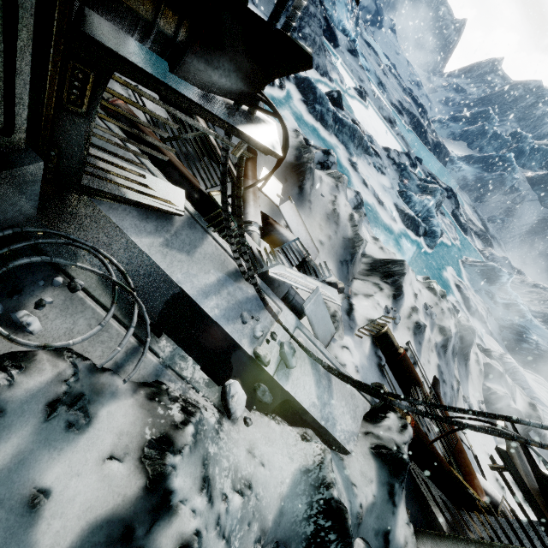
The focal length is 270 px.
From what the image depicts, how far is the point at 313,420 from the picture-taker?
2027mm

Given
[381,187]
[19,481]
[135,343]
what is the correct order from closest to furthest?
1. [19,481]
2. [135,343]
3. [381,187]

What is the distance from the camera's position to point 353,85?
17125 mm

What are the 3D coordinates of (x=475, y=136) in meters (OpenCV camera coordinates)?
(32.15, -21.91, 43.69)

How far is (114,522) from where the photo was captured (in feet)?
3.31

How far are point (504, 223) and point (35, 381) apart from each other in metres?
45.8

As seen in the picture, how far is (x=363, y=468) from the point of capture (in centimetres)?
209

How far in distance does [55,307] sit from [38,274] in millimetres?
185

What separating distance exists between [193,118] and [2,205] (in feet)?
6.30

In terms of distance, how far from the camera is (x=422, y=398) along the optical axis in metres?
3.26

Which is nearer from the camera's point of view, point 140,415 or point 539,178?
point 140,415

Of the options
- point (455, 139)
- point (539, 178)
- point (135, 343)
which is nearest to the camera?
point (135, 343)

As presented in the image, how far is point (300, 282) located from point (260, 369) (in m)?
0.94

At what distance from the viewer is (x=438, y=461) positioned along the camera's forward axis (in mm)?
2516

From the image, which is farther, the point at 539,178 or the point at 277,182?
the point at 539,178

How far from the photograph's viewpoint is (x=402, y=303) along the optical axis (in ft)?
14.0

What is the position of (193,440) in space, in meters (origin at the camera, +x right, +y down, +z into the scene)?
(-0.36, 0.74, 1.22)

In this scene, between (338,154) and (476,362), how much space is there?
7.06 m

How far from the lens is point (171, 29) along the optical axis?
39.5 inches

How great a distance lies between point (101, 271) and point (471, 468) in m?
4.36

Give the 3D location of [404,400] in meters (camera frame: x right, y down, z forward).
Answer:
(1.02, 0.99, 2.14)

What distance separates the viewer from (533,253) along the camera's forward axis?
1355 inches
